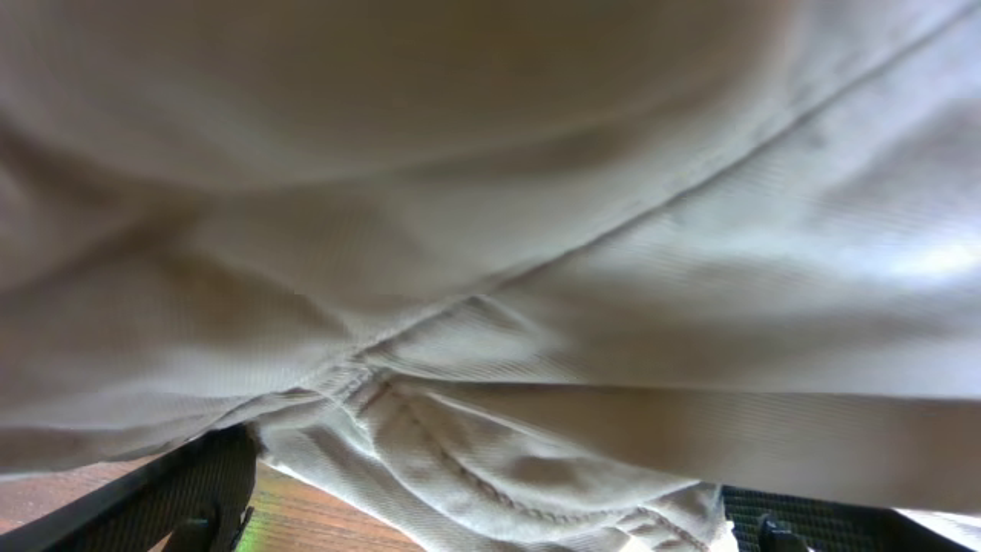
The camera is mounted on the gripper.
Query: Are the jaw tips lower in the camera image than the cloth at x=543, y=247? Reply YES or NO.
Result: YES
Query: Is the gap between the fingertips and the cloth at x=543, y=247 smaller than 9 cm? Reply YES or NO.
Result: YES
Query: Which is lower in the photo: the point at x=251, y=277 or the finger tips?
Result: the finger tips
